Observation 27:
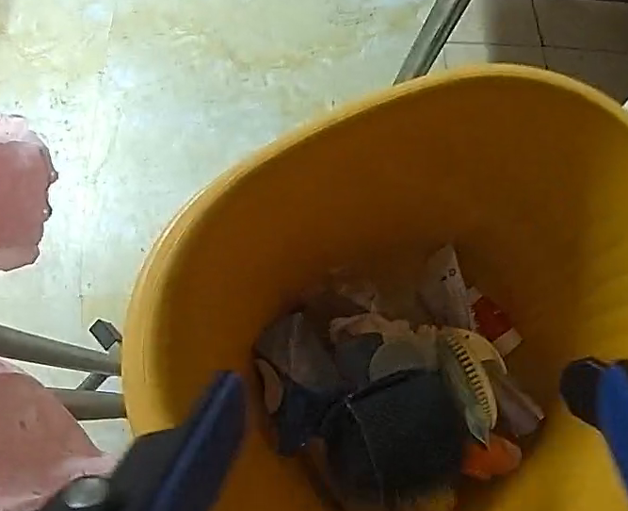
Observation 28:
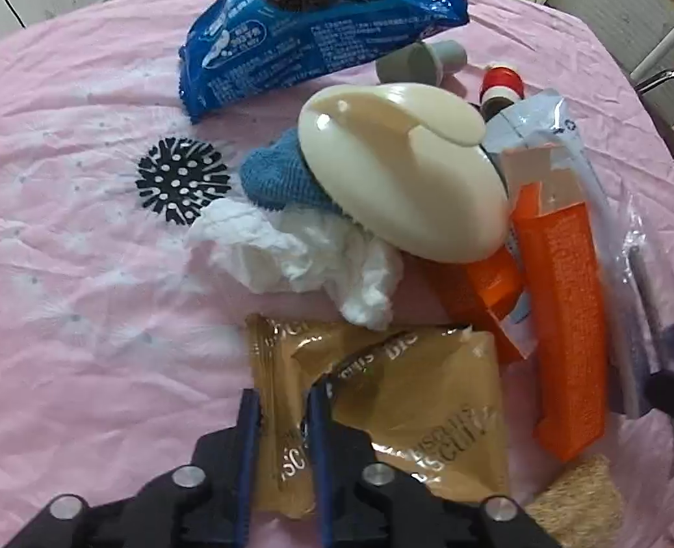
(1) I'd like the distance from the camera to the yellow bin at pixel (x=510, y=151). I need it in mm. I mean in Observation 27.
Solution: 249
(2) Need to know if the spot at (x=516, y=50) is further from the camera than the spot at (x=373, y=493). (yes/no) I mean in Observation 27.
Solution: Yes
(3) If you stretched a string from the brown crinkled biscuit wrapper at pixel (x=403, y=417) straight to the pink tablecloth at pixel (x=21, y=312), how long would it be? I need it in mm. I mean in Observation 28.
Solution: 139
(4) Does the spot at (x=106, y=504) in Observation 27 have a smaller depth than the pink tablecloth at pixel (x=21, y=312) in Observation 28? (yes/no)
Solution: Yes
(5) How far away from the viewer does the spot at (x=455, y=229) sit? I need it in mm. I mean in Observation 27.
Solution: 347
